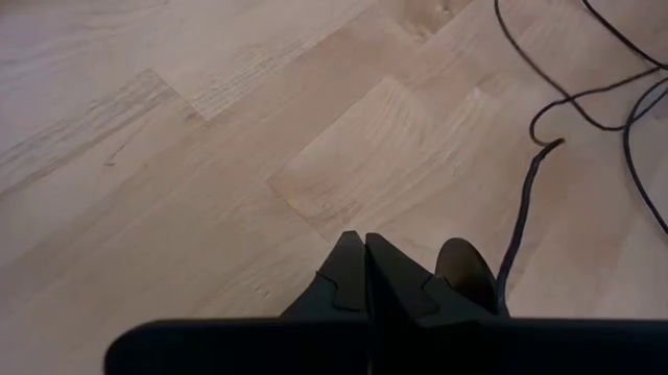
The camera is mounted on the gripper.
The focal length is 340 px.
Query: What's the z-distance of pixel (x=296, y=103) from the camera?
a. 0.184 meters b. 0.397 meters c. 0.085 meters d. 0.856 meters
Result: a
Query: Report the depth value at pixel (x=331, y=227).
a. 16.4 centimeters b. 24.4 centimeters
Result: a
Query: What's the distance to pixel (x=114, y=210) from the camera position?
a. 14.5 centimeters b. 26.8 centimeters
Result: a
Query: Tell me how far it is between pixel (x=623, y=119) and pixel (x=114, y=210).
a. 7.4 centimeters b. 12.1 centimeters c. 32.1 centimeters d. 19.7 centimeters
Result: c
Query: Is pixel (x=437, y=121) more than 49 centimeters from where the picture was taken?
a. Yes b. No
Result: b
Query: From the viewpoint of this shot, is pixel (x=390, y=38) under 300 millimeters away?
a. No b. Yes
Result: b
